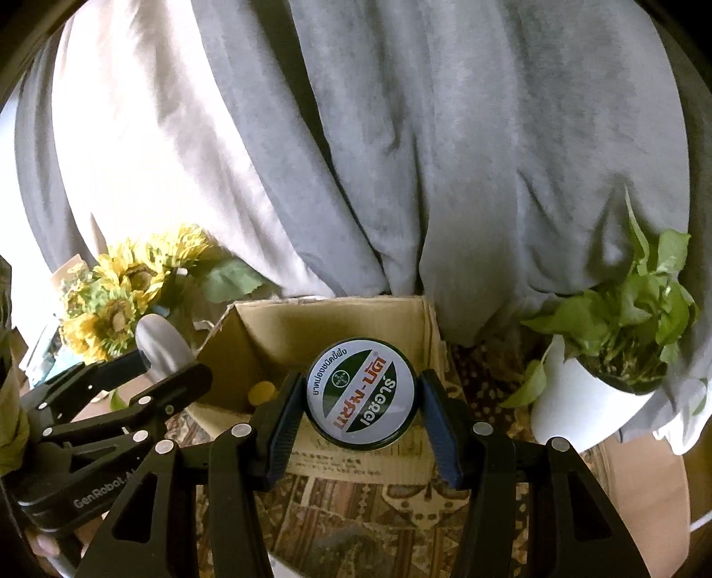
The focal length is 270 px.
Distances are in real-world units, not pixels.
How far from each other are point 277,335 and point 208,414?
5.86 inches

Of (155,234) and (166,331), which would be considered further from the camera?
(155,234)

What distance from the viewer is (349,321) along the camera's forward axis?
0.301 m

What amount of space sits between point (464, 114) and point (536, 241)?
21.7 centimetres

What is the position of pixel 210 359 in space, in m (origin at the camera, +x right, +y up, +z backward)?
(-0.161, -0.057, -0.260)

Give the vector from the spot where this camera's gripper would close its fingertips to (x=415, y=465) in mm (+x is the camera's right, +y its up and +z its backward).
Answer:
(44, -95, -67)

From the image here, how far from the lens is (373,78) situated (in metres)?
0.192

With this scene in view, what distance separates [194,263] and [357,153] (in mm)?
253

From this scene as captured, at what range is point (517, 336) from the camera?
1.171 ft

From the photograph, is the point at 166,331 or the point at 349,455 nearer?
the point at 166,331

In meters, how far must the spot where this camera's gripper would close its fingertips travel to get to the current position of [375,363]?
0.026

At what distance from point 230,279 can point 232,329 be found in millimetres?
77

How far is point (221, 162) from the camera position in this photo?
0.312m

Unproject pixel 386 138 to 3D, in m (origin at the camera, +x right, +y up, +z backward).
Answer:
(0.025, 0.164, -0.232)

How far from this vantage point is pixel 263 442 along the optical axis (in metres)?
0.072

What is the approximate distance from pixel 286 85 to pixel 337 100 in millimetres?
52

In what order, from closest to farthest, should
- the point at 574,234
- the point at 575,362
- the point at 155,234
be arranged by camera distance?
the point at 575,362 < the point at 574,234 < the point at 155,234

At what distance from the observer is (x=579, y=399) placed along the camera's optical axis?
0.174 m

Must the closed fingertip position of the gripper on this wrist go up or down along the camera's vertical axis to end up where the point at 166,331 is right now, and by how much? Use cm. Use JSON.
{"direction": "up", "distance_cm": 2.2}

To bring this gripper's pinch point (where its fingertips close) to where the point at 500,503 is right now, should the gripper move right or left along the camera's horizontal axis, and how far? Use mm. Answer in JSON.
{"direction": "right", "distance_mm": 31}

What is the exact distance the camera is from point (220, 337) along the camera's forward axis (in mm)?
280

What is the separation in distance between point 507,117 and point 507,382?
318 millimetres

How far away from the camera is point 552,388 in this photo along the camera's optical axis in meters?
0.210

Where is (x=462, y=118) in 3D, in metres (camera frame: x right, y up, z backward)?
(0.078, 0.144, -0.164)

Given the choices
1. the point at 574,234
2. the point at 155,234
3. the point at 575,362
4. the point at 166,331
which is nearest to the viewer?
the point at 166,331

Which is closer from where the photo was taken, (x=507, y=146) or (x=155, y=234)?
(x=507, y=146)

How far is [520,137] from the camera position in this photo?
0.723ft
